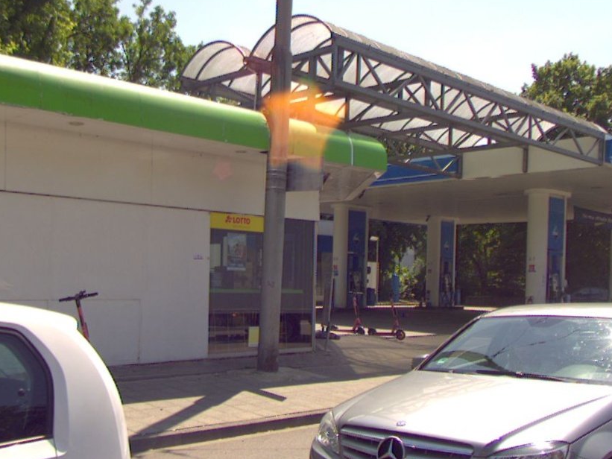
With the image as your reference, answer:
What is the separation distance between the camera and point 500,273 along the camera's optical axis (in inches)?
2005

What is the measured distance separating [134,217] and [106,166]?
895mm

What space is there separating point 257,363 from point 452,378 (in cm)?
720

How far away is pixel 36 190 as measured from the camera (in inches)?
386

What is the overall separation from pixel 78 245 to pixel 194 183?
2.37 meters

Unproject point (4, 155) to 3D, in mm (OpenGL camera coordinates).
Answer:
(-4035, 978, -9500)

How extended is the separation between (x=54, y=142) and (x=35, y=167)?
0.46 m

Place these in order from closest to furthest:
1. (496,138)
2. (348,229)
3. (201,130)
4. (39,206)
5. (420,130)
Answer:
(39,206), (201,130), (496,138), (420,130), (348,229)

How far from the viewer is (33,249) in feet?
32.2

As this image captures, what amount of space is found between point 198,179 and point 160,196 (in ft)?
2.69

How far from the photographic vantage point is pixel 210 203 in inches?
481

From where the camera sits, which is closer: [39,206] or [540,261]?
[39,206]

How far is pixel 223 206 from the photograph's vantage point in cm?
1241

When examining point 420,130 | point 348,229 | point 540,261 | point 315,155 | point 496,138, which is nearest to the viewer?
point 315,155

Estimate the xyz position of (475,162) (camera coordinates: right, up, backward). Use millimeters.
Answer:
(5351, 2029, -25406)

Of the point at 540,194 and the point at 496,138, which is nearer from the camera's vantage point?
the point at 496,138

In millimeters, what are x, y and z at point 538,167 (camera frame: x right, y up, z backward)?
(6904, 1756, -24072)

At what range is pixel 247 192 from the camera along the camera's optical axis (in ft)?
42.2

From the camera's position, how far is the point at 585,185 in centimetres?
2809

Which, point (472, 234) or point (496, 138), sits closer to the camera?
point (496, 138)

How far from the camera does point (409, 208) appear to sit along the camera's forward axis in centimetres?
3697

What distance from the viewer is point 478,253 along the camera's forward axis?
201ft

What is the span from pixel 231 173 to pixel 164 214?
1.59m
